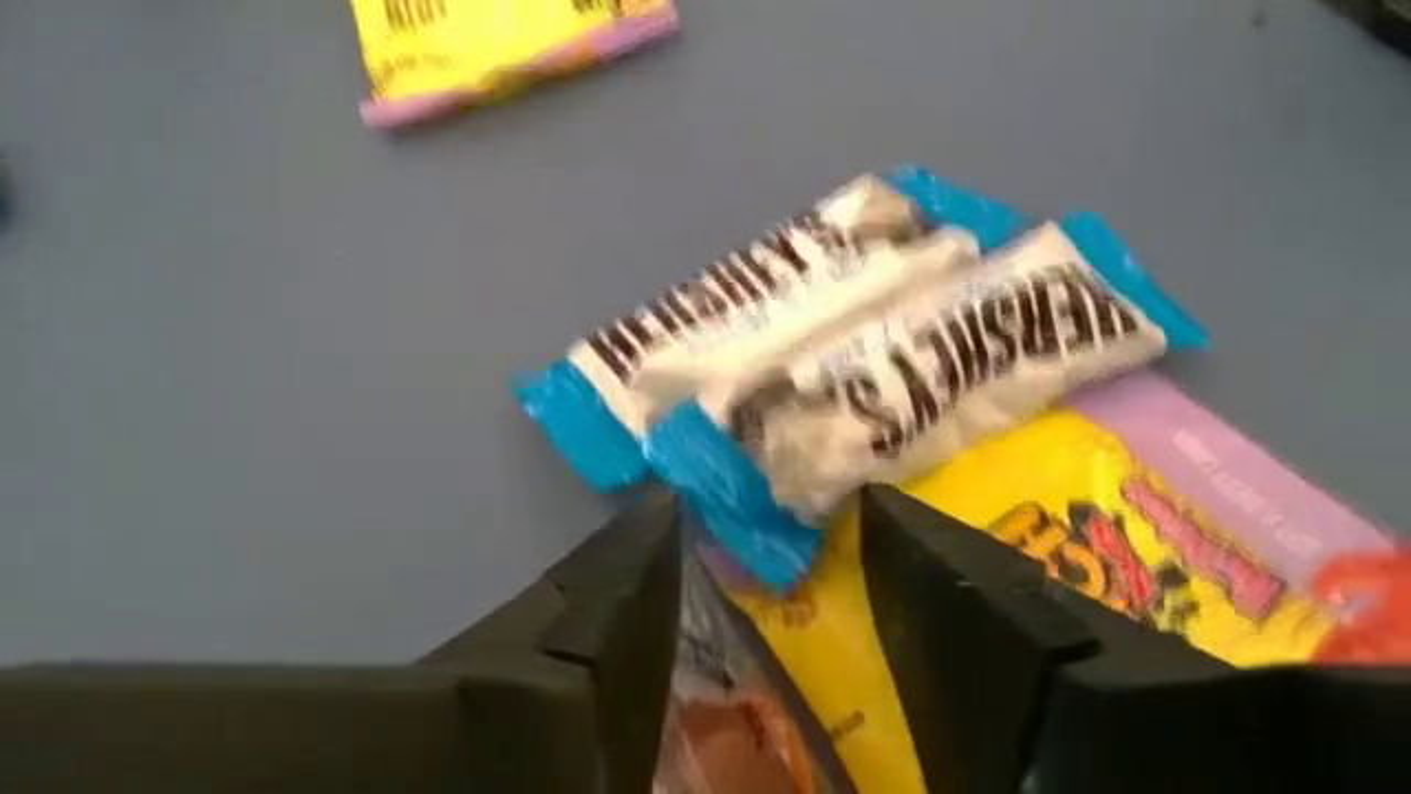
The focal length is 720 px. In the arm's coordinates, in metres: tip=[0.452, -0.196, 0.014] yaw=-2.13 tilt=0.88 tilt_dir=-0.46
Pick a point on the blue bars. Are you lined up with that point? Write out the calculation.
Blue bars: pixel (860, 365)
Going straight down, the gripper lands at: (777, 529)
Error right in the image ≈ 0.015 m
Error up in the image ≈ 0.025 m
Image right, in the arm's axes = (cos(yaw), sin(yaw)) = (cos(-2.13), sin(-2.13)) = (-0.531, -0.848)
Image up, in the arm's axes = (-sin(yaw), cos(yaw)) = (0.848, -0.531)
Move = error right * image right + error up * image up = 0.015 * (-0.531, -0.848) + 0.025 * (0.848, -0.531) = (0.013, -0.026) m
Goal = tip + move = (0.452, -0.196) + (0.013, -0.026) = (0.465, -0.222) m
Length of the move = sqrt(0.013^2 + (-0.026)^2) = 0.029 m
Lined up (within 0.02 m)? 0.029 >= 0.02, so no
